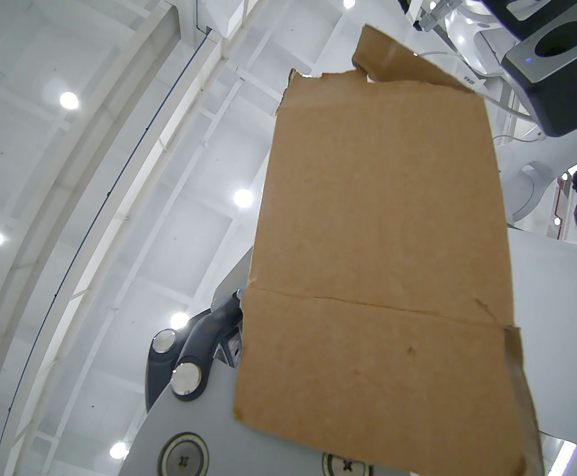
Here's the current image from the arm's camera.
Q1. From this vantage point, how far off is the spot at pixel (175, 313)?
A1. 186.3 in

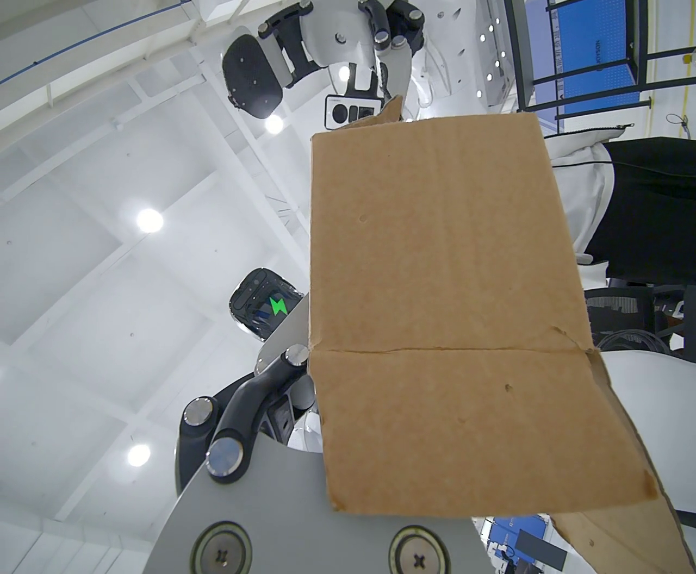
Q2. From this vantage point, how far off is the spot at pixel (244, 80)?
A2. 7.6 in

